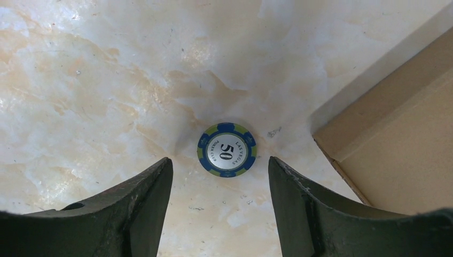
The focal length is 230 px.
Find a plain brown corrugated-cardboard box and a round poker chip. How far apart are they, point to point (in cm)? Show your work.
Plain brown corrugated-cardboard box: at (385, 140), depth ≈ 15.4 cm
Round poker chip: at (227, 144), depth ≈ 15.5 cm
Gap in the image plane ≈ 10.7 cm
Depth gap = 15.5 - 15.4 = 0.1 cm
Straight-line distance = sqrt(gap in the image plane^2 + depth gap^2) = sqrt(10.7^2 + 0.1^2) = 10.7 cm
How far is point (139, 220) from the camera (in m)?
0.09
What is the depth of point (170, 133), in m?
0.15
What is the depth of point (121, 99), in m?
0.14
